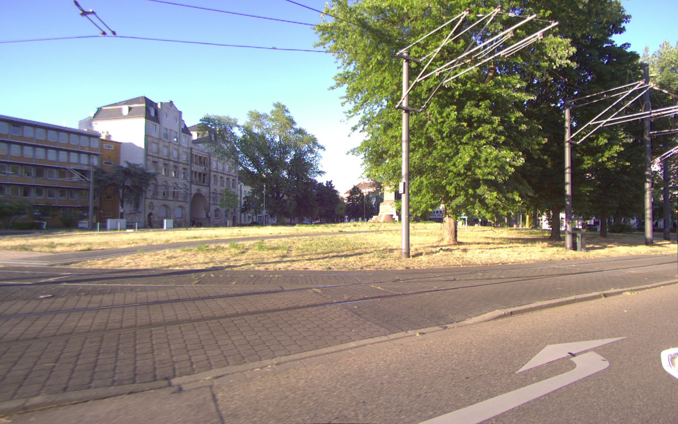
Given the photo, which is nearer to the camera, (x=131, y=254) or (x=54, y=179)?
(x=131, y=254)

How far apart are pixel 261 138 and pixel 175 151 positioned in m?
29.7

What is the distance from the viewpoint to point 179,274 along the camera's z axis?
871cm

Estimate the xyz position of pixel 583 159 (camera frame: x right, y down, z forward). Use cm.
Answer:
(1345, -296, 1931)

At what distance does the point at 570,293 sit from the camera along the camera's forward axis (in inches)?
272

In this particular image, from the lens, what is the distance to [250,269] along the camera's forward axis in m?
9.63

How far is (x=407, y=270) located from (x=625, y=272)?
6373 millimetres

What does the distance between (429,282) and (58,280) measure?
827cm

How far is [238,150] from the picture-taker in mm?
60241

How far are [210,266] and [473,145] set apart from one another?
1045cm

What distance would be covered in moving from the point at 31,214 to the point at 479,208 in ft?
216

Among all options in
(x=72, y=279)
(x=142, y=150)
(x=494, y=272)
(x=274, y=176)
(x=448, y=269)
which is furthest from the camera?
(x=142, y=150)

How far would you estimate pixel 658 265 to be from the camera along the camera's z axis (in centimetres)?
1196

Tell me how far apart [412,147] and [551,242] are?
386 inches

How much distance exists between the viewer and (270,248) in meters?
13.8

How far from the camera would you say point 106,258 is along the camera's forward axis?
1128 cm

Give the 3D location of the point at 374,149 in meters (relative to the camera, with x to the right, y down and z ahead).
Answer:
(1.77, -3.40, 18.99)

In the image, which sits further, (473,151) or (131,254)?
(473,151)

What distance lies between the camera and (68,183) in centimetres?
5992

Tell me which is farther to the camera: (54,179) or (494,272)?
(54,179)

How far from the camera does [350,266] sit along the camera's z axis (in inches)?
406

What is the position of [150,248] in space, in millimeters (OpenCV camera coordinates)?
(-7291, 1247, 13266)

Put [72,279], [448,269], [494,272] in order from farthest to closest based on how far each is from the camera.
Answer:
[448,269], [494,272], [72,279]
